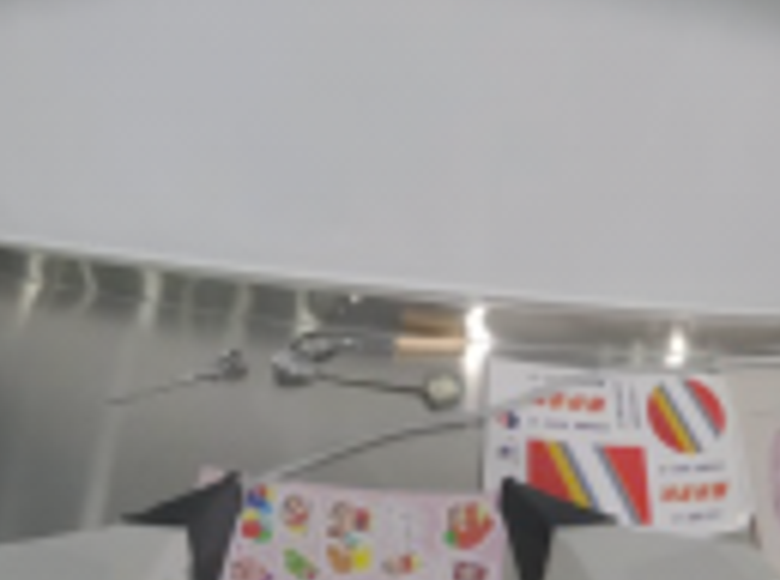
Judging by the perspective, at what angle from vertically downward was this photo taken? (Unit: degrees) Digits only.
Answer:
46
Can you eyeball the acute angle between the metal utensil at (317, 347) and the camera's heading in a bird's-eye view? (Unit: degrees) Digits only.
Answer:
85
